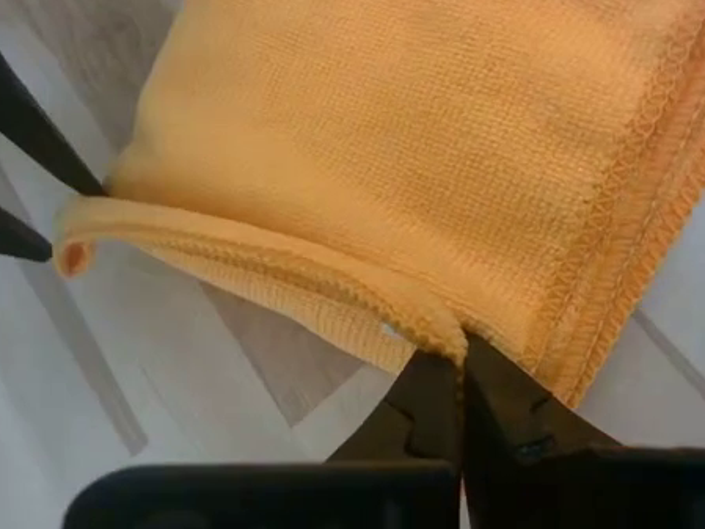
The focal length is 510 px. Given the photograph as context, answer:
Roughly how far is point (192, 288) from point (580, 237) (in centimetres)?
11.6

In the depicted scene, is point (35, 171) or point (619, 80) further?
point (35, 171)

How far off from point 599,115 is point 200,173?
10.7 cm

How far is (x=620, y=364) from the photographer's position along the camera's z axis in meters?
0.113

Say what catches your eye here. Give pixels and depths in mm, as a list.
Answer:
- towel (415, 330): 105 mm

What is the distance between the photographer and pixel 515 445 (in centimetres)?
6.0

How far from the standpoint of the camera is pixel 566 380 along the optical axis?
4.37 inches

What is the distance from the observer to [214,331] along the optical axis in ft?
0.527

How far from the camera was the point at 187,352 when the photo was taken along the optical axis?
0.538 ft

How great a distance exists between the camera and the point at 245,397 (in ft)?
0.502

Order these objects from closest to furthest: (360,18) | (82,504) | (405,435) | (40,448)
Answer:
(82,504), (405,435), (360,18), (40,448)

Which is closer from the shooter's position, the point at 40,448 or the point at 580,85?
the point at 580,85

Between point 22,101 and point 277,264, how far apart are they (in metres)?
0.080

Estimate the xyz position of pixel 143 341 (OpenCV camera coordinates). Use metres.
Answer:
(-0.068, 0.025, 0.172)

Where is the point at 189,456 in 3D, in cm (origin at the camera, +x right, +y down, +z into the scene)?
(-4.9, 5.8, 15.8)

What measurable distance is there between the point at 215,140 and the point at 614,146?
0.106 meters

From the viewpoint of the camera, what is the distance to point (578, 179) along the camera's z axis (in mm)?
111

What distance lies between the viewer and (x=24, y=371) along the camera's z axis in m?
0.193
